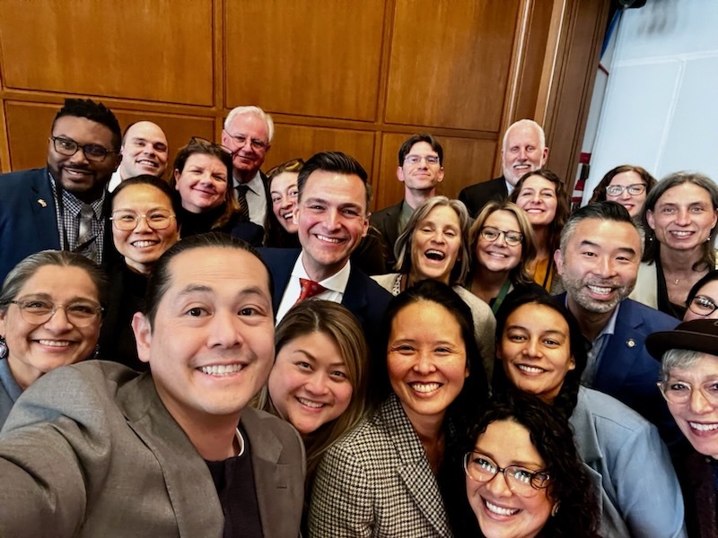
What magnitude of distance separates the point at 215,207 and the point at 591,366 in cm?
219

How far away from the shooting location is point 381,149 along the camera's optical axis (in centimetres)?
500

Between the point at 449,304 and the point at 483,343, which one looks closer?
the point at 449,304

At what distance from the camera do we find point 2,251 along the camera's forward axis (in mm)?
2346

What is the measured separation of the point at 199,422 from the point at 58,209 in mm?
2015

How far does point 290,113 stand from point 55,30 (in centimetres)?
194

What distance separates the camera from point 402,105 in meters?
4.97

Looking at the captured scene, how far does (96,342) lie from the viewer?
1602mm

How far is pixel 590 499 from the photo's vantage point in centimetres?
150

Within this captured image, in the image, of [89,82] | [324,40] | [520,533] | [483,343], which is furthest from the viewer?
[324,40]

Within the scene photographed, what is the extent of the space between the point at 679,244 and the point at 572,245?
764 mm

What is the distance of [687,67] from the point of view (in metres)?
4.68

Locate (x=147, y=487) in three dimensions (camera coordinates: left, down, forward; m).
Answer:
(0.41, 0.43, 0.90)

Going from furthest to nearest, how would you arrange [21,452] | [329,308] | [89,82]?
1. [89,82]
2. [329,308]
3. [21,452]

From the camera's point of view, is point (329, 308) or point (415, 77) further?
point (415, 77)

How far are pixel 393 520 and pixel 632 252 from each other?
1.60m

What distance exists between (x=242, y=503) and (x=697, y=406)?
143 centimetres

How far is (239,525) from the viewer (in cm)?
107

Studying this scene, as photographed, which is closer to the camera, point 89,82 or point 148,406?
point 148,406

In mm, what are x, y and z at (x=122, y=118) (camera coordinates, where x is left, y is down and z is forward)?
(1994, -1268, 3908)

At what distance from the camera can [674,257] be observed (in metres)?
2.64

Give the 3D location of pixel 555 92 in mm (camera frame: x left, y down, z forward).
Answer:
(-2146, -1930, 5070)

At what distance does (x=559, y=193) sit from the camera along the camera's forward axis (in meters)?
3.07
